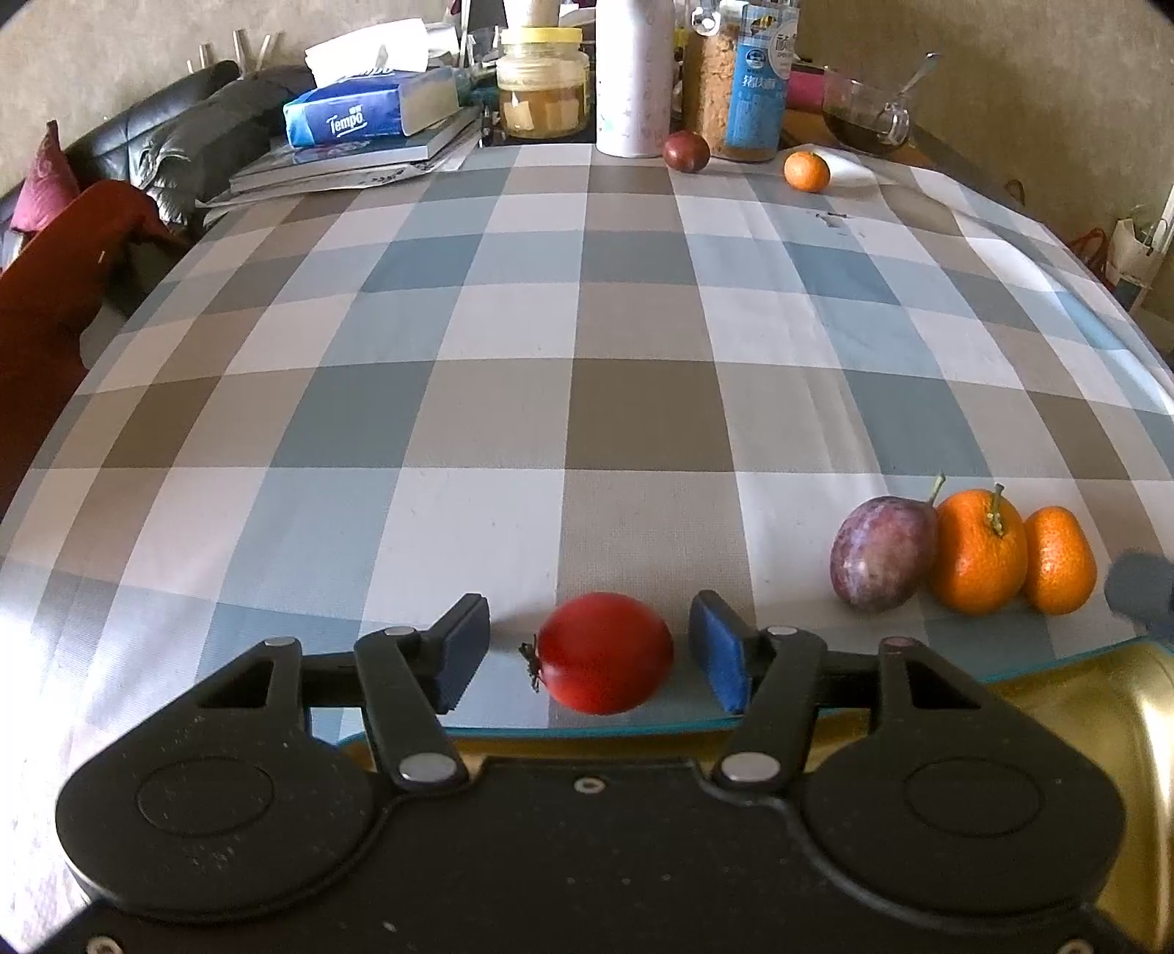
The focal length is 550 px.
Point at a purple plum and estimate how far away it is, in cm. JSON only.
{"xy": [880, 553], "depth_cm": 14.6}
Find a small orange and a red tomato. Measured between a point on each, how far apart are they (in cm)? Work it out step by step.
Small orange: pixel (805, 169), depth ≈ 35.4 cm
Red tomato: pixel (602, 652), depth ≈ 12.9 cm
Difference in the image plane ≈ 32.7 cm
Depth difference = 35.4 − 12.9 = 22.5 cm
Straight-line distance = √(difference in the image plane² + depth difference²) = √(32.7² + 22.5²) = 39.7 cm
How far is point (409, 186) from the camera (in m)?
0.377
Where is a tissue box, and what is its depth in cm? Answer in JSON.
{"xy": [344, 122], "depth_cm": 40.6}
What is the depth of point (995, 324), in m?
0.269
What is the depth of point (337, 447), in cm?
20.7
